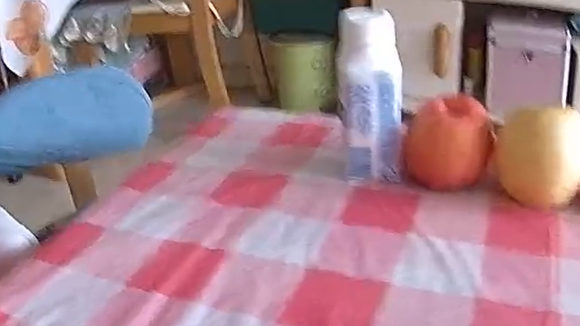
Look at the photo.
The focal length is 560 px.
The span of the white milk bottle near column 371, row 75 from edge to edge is 2 inches.
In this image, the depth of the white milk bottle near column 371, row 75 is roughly 16 inches.
